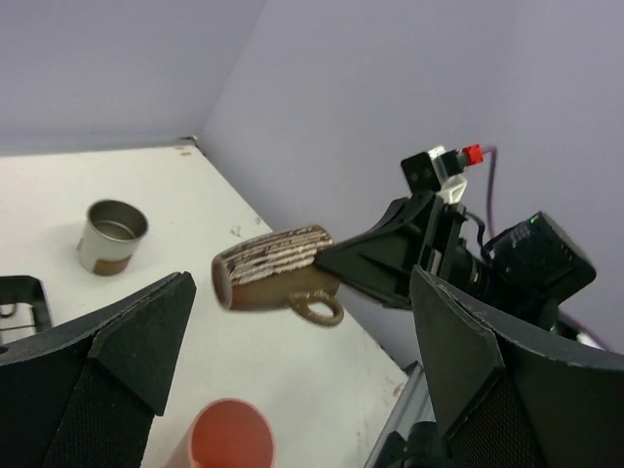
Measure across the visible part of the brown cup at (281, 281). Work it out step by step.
Physical size ≈ 8.4 cm
Endpoints: (216, 293), (327, 274)
Size in the image = √((327 - 216)² + (293 - 274)²) = 113 px
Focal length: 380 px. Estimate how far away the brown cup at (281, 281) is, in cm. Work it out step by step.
Depth = focal length × physical size / size in the image = 380 × 8.4 / 113 = 28.2 cm
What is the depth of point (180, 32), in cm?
67.9
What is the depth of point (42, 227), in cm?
52.6
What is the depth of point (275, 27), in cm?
78.1
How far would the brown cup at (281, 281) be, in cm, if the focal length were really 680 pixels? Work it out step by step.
Depth = focal length × physical size / size in the image = 680 × 8.4 / 113 = 50.5 cm
